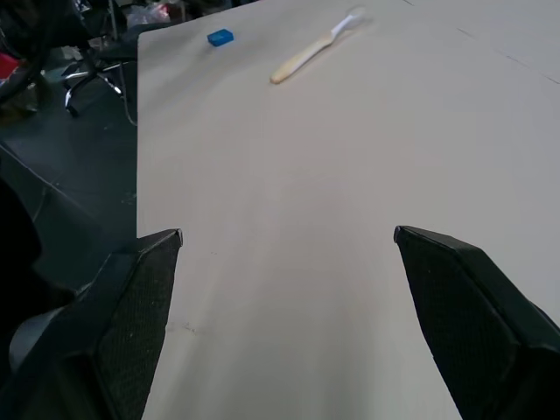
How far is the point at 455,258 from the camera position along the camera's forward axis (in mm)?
73

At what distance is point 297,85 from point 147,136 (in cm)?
17.5

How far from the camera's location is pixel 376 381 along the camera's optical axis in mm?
160

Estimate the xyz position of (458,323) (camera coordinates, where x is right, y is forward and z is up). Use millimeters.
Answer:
(38, 70, -23)

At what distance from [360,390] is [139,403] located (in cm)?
12.3

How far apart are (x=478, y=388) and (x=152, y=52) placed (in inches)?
23.11

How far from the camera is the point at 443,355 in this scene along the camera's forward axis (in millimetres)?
76

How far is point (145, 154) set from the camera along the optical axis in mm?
355

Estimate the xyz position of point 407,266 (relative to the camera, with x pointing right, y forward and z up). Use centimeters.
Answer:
(3.7, 9.7, -1.6)

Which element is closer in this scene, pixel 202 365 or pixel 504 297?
pixel 504 297

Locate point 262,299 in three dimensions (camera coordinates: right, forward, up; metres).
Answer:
(-0.008, 0.213, -0.056)

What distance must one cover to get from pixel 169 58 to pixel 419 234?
1.681ft

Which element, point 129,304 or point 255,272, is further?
point 255,272

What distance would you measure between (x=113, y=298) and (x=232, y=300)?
0.162m

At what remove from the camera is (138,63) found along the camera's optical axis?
512mm

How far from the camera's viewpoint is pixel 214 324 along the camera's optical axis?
21.0 cm

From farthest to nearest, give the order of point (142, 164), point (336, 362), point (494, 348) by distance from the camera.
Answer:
point (142, 164) → point (336, 362) → point (494, 348)

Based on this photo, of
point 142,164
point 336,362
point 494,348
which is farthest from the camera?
point 142,164

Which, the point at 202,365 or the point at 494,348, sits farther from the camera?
the point at 202,365

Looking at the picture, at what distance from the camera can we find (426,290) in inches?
3.35

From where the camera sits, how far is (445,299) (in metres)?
0.075

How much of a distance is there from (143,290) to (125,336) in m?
0.011

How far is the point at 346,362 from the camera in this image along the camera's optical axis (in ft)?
0.555
